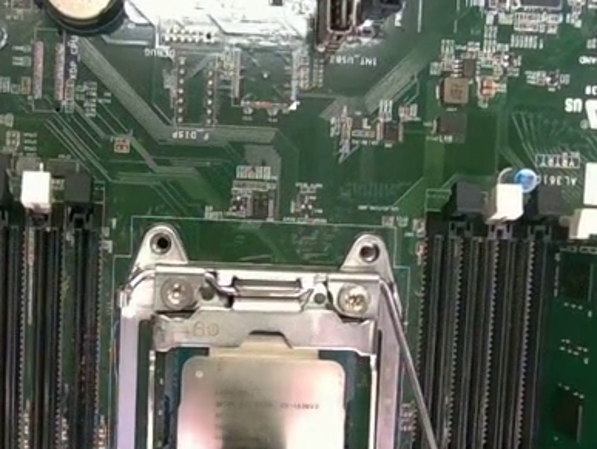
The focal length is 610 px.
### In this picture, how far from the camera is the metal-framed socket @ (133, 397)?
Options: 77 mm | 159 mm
159 mm

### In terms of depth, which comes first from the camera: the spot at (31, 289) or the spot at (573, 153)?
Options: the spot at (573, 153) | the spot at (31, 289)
the spot at (31, 289)

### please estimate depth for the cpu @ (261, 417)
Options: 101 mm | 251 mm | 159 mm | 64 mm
159 mm

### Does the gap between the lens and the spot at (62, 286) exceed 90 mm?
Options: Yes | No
Yes

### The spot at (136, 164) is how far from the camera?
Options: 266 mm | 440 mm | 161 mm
161 mm

